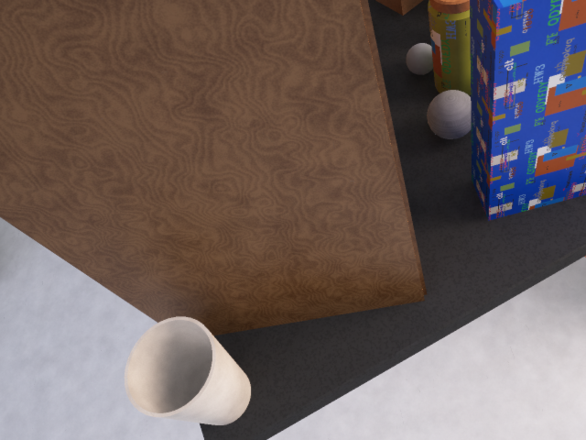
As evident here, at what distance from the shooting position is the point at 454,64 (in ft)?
1.910

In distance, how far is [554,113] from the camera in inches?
16.02

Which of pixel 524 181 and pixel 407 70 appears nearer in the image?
pixel 524 181

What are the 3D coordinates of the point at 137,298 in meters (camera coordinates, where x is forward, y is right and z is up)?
(0.474, -0.143, -0.072)

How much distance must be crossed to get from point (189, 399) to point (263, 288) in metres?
0.145

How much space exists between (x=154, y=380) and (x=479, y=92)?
38.6 centimetres

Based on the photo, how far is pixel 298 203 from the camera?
0.356m

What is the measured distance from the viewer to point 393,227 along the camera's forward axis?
390mm

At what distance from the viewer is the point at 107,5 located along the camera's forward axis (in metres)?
0.224

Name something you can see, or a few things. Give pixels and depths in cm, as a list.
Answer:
- cup (181,374): 50.6 cm
- ball (450,115): 56.1 cm

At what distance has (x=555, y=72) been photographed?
37.0cm

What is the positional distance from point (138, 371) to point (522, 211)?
413 mm

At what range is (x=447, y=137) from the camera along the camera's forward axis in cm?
58.4

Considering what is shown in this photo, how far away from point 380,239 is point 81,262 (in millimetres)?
241

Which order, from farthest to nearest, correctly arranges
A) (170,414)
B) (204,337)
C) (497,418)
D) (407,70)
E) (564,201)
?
(497,418) > (407,70) > (564,201) > (204,337) > (170,414)

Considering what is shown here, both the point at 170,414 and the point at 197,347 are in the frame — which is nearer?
the point at 170,414

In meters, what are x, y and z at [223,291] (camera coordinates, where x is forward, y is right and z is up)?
(0.471, -0.064, -0.067)

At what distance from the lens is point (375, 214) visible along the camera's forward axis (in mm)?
372
